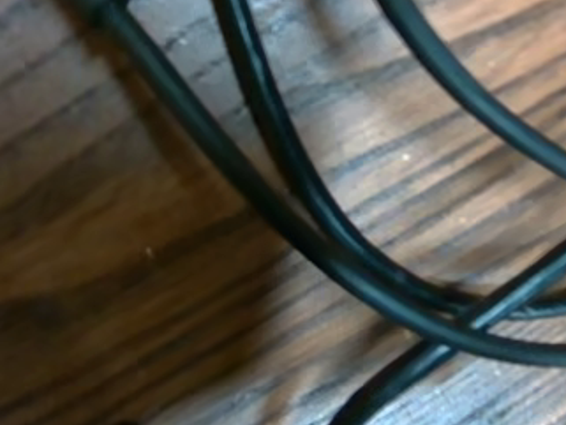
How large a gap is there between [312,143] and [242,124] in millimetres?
12

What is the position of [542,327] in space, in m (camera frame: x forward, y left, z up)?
(0.109, -0.053, -0.023)

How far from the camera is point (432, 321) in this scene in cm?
9.0

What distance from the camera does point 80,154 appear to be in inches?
3.62

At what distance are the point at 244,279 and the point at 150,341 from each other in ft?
0.060

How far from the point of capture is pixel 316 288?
0.101 m

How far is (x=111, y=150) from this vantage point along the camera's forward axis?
0.303ft

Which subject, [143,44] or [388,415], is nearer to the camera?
[143,44]

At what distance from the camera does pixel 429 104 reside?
0.099 metres

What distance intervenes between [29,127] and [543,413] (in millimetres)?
109

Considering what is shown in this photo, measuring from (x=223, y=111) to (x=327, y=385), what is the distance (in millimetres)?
52

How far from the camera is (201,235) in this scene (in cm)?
9.6

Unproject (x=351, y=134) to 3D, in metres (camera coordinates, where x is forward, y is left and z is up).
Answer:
(0.098, -0.012, 0.013)

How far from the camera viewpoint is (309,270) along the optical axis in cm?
10.0

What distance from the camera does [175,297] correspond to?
0.097 m

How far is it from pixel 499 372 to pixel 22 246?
89mm

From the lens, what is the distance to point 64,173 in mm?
92

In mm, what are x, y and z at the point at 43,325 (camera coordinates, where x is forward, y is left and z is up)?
(95, 37, -18)

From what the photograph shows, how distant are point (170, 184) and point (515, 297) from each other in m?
0.063
